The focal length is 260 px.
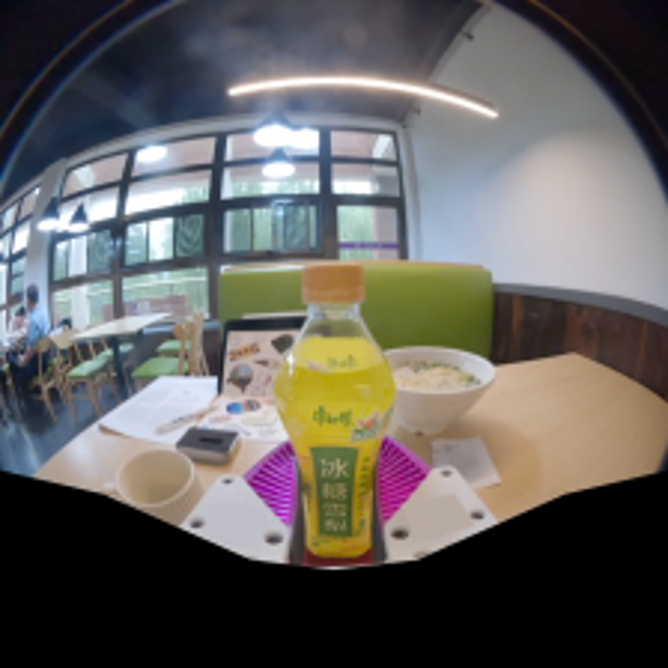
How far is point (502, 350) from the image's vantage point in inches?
44.10

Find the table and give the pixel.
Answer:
[568, 448]

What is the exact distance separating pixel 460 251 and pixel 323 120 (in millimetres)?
2352

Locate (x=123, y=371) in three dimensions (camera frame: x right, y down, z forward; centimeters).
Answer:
(-185.2, 33.9, 168.0)

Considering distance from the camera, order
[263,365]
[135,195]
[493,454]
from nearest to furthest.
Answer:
[493,454]
[263,365]
[135,195]

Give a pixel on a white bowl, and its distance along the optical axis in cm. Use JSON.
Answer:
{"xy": [442, 377], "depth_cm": 38.1}

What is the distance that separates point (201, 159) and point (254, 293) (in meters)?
2.703

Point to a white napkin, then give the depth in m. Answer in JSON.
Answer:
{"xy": [463, 457], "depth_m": 0.279}

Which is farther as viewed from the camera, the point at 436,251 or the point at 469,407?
the point at 436,251

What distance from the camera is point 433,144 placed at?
194.8 centimetres

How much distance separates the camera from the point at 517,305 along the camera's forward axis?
3.212 feet

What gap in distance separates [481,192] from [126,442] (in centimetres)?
216.7

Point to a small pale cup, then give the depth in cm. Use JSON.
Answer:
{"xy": [156, 478], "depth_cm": 18.2}

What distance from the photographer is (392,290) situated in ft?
3.689

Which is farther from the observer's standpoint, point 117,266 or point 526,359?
point 117,266

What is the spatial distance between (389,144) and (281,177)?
5.022 feet

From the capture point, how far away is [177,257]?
2.606 m

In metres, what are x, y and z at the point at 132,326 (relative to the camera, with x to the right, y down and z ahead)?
(-1.599, -0.047, 1.583)

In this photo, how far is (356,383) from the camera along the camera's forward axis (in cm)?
9.3

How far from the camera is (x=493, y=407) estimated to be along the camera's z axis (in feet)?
1.313

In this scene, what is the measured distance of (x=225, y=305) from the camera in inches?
42.94
